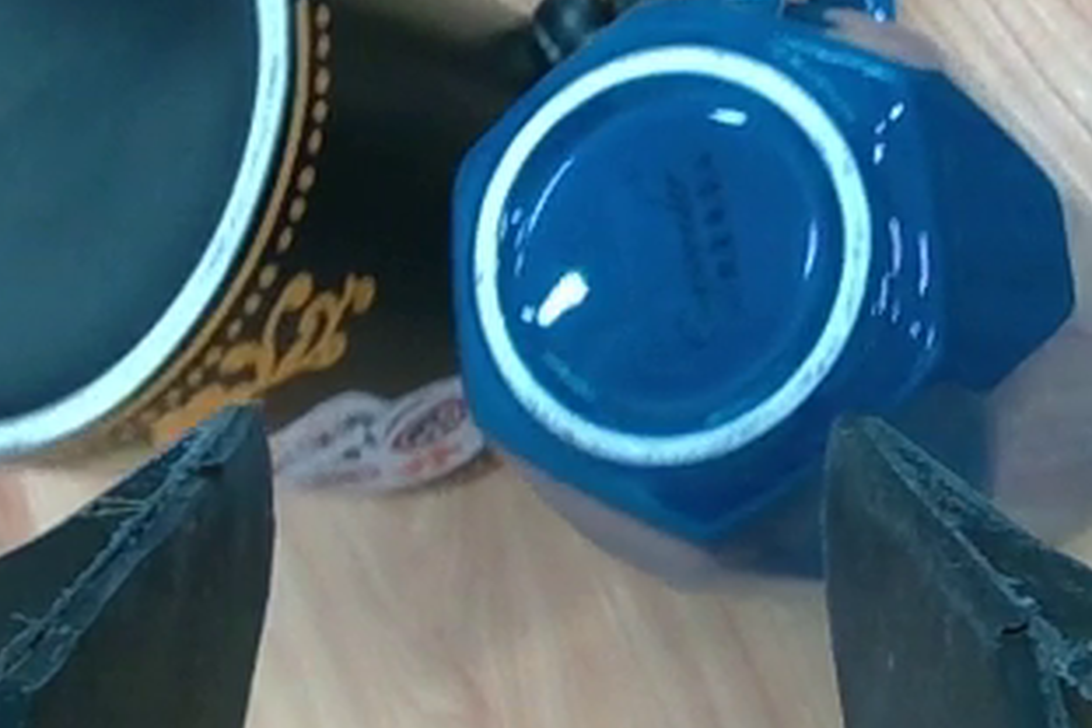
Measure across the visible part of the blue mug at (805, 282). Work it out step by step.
True span ≈ 6.7 cm
Edge pixels: (536, 486), (1006, 132)
Span in pixels = sqrt((1006 - 536)^2 + (486 - 132)^2) = 588 px
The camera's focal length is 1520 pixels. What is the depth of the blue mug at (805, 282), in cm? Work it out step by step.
Distance from the camera = focal length * true span / span in pixels = 1520 * 6.7 / 588 = 17.3 cm
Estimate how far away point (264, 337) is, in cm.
20.7
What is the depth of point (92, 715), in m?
0.089
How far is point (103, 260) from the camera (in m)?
0.206
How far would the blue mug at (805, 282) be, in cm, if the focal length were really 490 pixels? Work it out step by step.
Distance from the camera = focal length * true span / span in pixels = 490 * 6.7 / 588 = 5.6 cm
